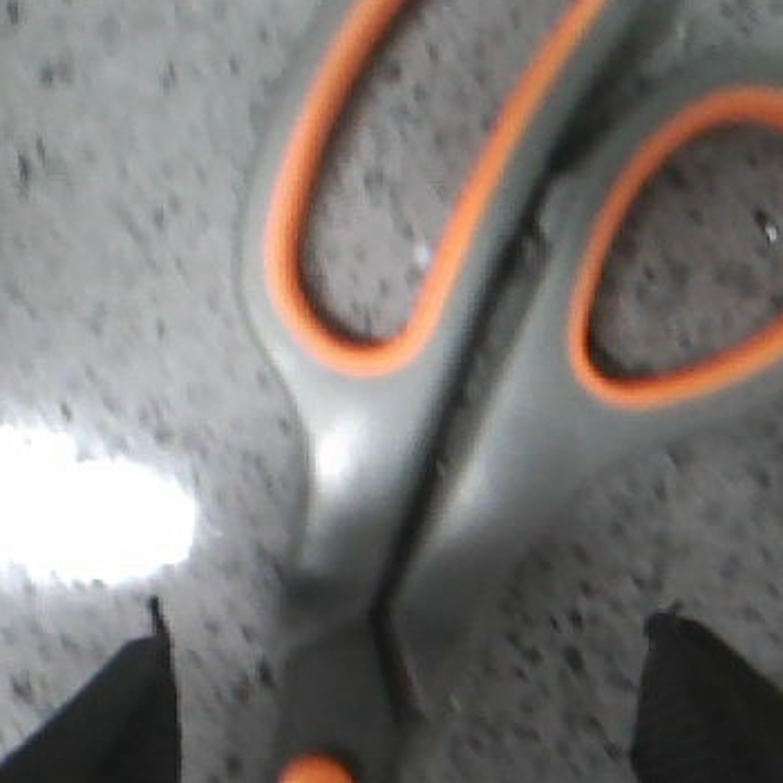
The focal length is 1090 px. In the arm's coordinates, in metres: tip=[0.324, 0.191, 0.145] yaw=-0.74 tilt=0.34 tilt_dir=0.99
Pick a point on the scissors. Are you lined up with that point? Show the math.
Scissors: at (410, 546)
Going straight down, the gripper lands at: (429, 655)
Gap right in the picture ≈ -0.002 m
Gap up in the picture ≈ 0.014 m
Picture right, in the arm's axes = (cos(yaw), sin(yaw)) = (cos(-0.74), sin(-0.74)) = (0.738, -0.674)
Picture up, in the arm's axes = (-sin(yaw), cos(yaw)) = (0.674, 0.738)
Move = gap right · picture right + gap up · picture up = -0.002 · (0.738, -0.674) + 0.014 · (0.674, 0.738) = (0.008, 0.012) m
New position = tip + move = (0.324, 0.191) + (0.008, 0.012) = (0.332, 0.203) m
Length of the move = √(0.008² + 0.012²) = 0.014 m
Lined up (within 0.02 m)? 0.014 < 0.02, so yes
